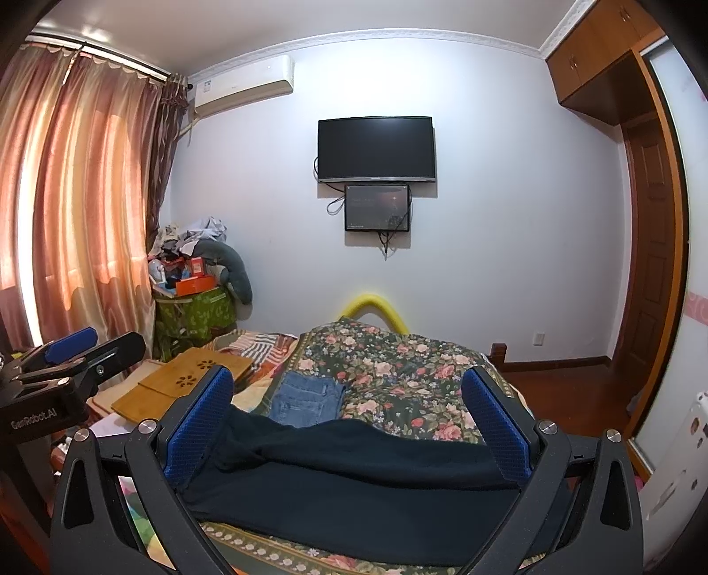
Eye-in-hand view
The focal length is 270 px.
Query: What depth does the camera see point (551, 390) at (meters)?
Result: 1.37 m
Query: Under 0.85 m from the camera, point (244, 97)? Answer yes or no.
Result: no
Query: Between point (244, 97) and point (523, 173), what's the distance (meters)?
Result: 2.01 m
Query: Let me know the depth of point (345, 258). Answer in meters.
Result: 1.72 m
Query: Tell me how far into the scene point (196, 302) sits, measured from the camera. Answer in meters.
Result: 1.48 m
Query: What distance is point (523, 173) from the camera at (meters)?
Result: 1.38 m
